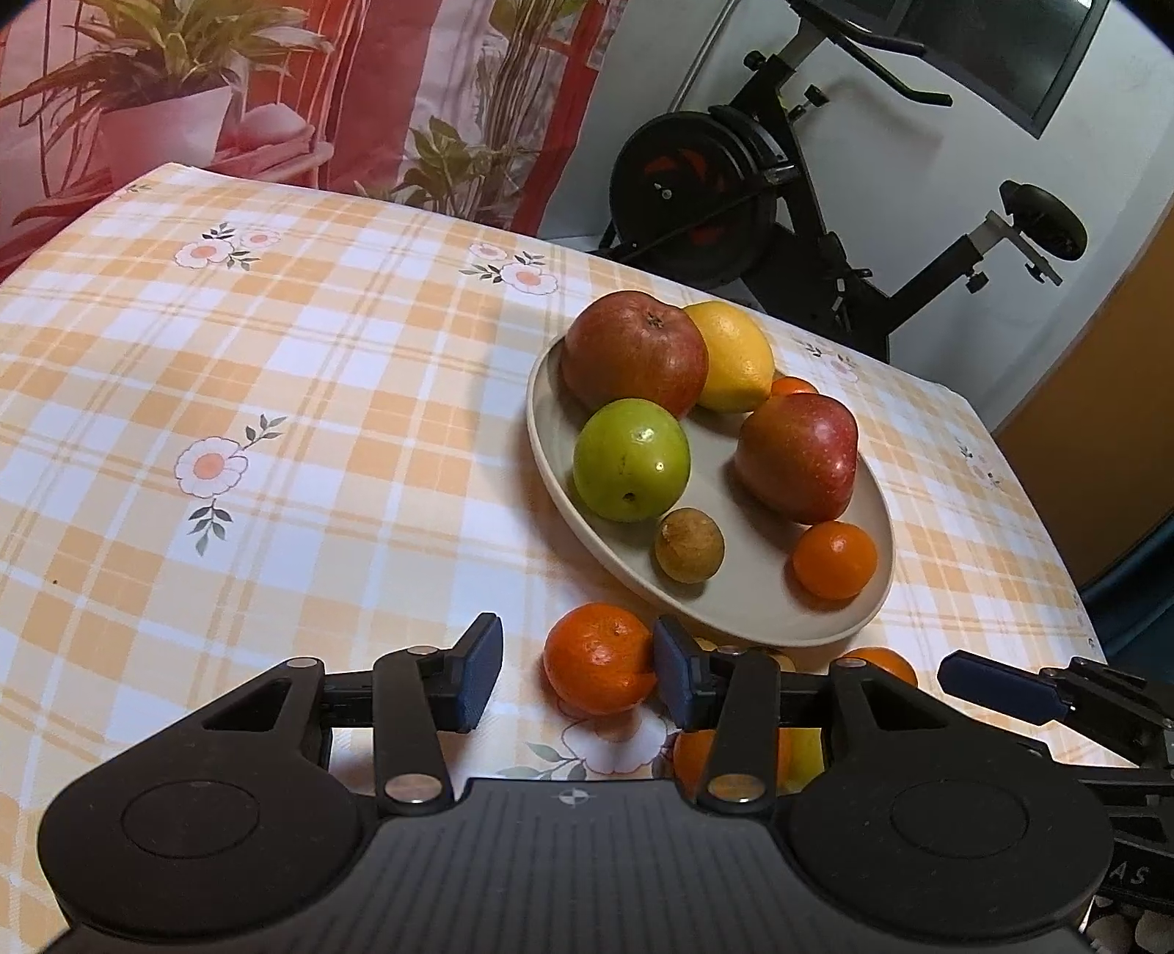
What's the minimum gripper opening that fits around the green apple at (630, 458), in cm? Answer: approx. 4.5 cm
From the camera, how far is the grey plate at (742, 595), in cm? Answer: approx. 22.1 cm
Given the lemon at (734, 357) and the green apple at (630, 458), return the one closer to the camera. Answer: the green apple
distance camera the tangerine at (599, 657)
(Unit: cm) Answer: approx. 15.6 cm
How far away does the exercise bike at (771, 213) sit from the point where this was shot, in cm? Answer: approx. 106.7 cm
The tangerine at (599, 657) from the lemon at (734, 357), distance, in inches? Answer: approx. 6.7 in
